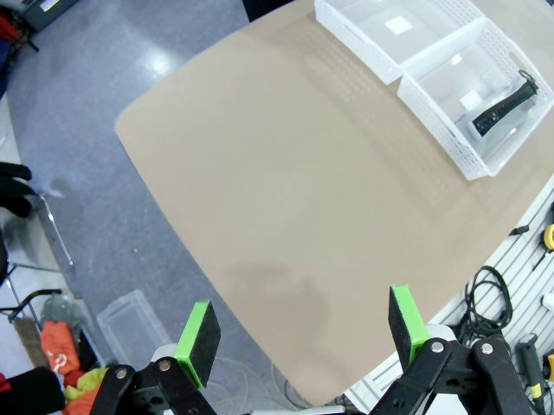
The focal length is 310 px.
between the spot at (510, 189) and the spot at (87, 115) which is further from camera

spot at (87, 115)

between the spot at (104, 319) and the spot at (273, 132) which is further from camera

spot at (104, 319)

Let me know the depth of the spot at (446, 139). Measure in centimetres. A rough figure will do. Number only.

44

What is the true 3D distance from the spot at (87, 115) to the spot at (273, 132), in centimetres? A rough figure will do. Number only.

159

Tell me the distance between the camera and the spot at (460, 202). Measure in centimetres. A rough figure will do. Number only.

46

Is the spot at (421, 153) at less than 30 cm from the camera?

No.

